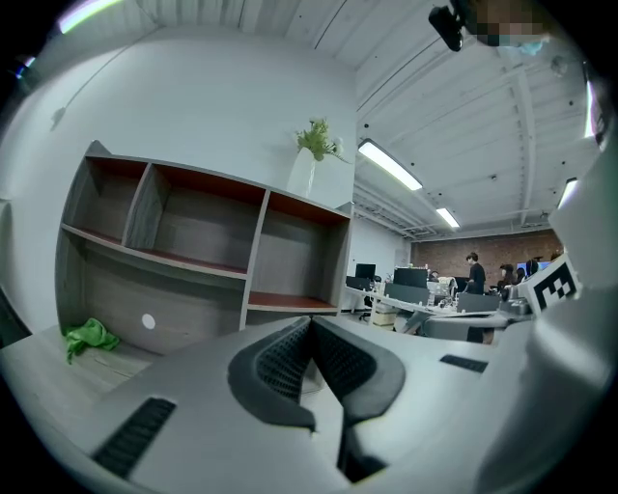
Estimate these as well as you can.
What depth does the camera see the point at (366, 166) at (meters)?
2.160 meters
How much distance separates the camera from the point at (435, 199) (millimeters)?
2507 millimeters
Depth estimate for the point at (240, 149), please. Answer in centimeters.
41.6 centimeters
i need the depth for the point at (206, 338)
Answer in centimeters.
34.4 centimeters
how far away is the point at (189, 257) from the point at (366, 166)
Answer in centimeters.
261.9 centimeters
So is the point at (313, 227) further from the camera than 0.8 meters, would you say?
no
